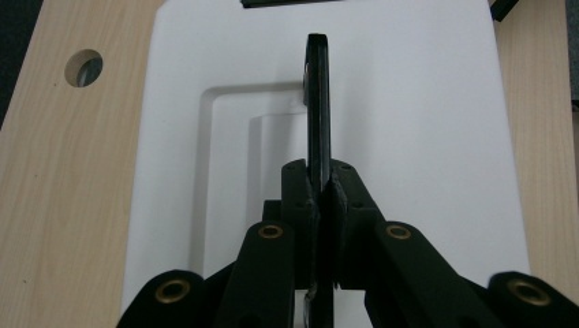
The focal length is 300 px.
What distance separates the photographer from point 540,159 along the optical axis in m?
0.267

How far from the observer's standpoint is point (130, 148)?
32.3 centimetres

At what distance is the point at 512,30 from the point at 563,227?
193mm

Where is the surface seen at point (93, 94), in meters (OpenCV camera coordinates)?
(-0.230, -0.081, 0.345)

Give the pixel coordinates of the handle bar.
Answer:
(317,88)

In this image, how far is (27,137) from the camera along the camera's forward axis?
1.130 feet

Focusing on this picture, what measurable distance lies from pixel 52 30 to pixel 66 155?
0.172 m

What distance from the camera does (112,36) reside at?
0.358 meters

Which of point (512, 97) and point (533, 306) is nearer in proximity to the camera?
point (533, 306)

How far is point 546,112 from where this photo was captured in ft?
0.899

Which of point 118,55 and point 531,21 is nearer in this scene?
point 531,21

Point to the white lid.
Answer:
(424, 137)

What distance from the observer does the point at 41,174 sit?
0.331m

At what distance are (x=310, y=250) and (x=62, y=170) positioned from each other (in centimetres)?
36.1

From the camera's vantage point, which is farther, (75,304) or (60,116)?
(60,116)

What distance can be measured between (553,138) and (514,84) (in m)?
0.061

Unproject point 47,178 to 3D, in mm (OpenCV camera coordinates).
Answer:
(-272, 16, 329)

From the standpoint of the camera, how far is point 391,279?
0.204ft

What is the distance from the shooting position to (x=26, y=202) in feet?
1.069
